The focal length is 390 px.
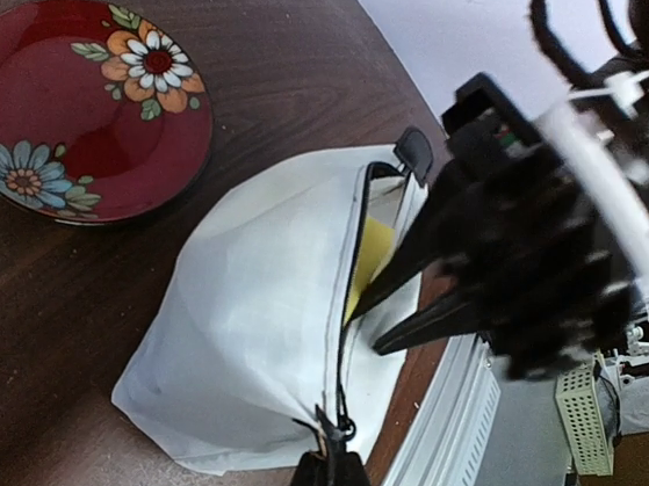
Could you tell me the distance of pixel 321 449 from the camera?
86 millimetres

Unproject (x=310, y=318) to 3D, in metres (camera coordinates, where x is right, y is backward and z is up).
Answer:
(-0.004, -0.118, -0.023)

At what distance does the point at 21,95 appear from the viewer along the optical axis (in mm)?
154

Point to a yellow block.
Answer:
[375, 247]

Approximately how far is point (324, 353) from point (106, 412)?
0.115 metres

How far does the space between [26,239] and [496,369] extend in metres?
0.496

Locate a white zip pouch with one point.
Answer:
(246,314)

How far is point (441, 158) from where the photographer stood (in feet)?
1.798

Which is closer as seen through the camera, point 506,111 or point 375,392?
point 506,111

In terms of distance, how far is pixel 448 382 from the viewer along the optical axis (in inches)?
14.15

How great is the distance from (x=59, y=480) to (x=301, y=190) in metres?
0.164

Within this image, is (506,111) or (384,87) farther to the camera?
(384,87)

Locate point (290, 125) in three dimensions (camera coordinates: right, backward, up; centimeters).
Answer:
(-2.8, -31.7, 9.8)

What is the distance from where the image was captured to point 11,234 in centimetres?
14.1

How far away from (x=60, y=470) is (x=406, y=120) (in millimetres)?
515

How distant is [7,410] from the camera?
0.116 meters

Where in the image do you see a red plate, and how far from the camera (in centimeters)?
(78,106), 17.8 centimeters

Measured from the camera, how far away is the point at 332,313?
12.1 cm

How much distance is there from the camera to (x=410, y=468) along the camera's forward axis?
27.7 centimetres
